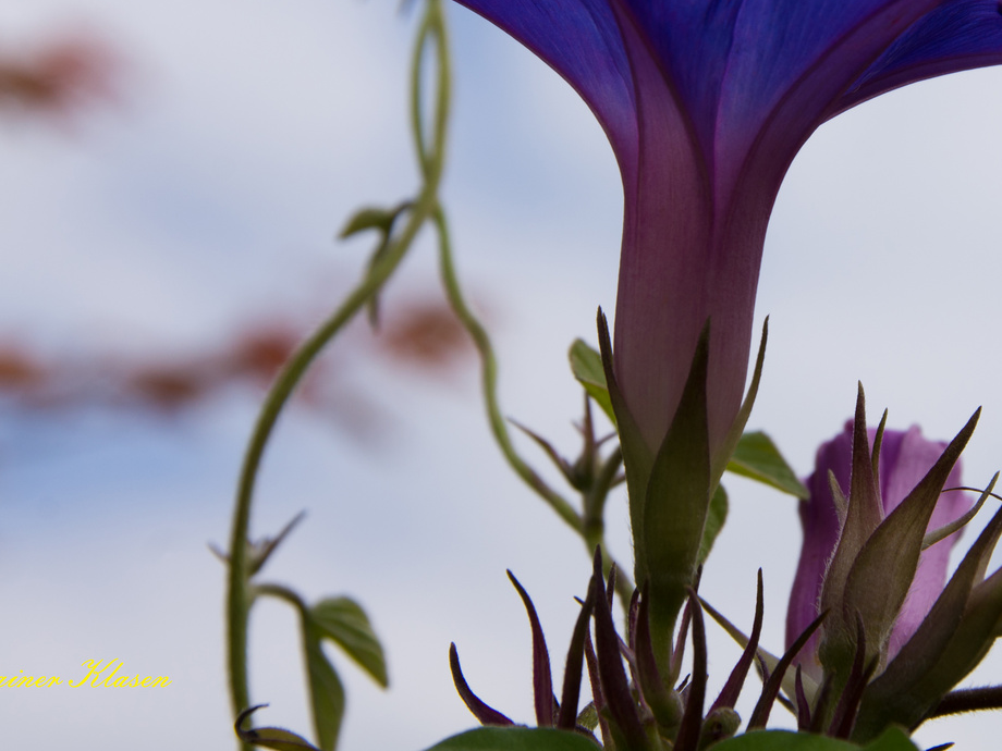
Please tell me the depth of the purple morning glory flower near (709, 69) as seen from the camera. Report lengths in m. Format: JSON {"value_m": 0.152}
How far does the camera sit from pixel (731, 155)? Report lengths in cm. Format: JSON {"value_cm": 15.8}
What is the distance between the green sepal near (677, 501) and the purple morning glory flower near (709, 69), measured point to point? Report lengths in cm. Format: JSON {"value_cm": 3.5}
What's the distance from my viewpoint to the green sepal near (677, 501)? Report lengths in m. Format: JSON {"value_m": 0.155}
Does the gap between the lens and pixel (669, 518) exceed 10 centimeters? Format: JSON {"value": true}
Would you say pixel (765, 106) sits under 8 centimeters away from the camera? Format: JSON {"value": false}
